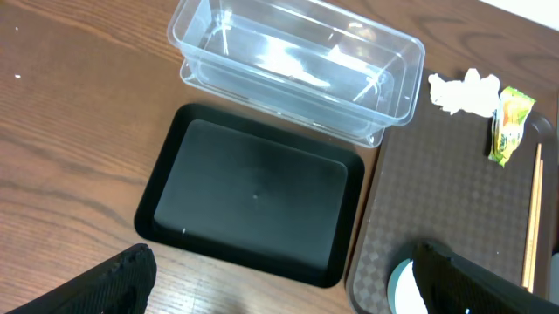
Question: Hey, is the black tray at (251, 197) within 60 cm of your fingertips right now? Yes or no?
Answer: Yes

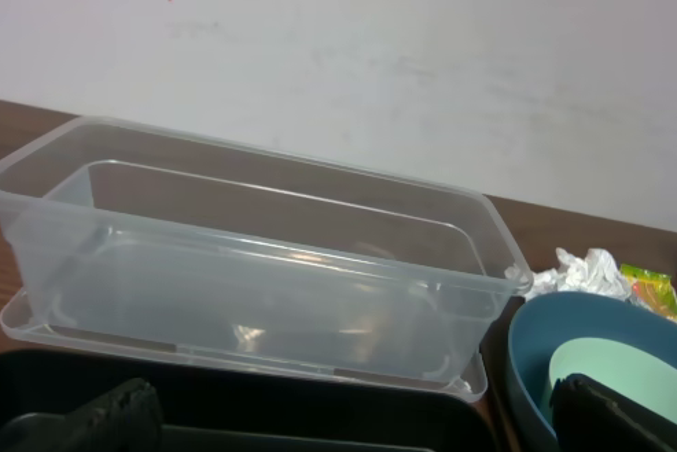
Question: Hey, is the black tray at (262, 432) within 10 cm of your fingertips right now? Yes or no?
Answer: No

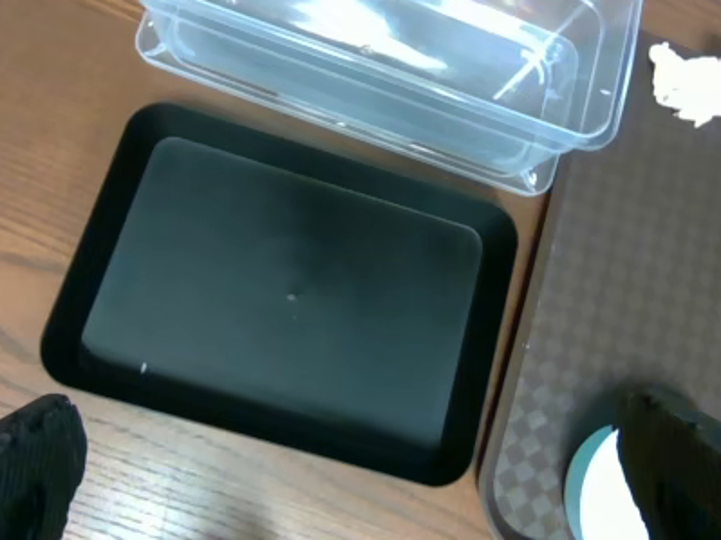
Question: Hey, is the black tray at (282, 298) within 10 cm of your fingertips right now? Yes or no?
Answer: No

